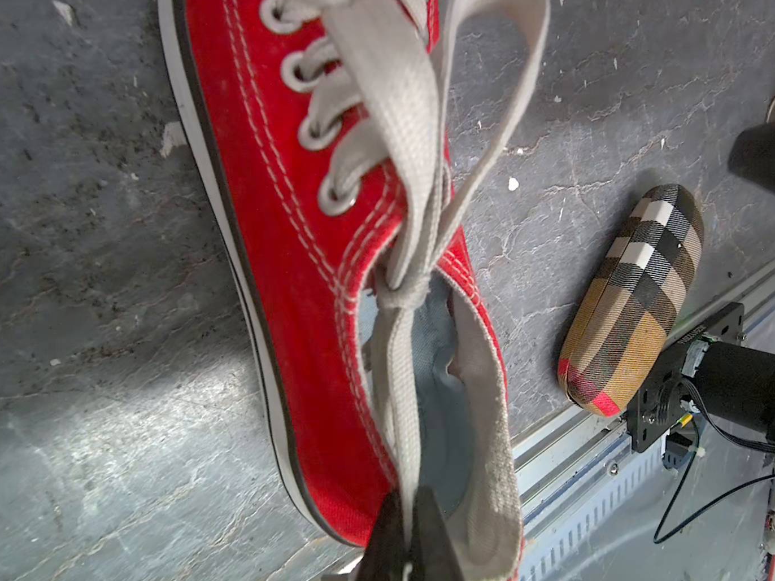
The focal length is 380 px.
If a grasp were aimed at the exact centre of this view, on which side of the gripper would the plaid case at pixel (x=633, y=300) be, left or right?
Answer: right
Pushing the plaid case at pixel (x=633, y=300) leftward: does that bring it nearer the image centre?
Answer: yes
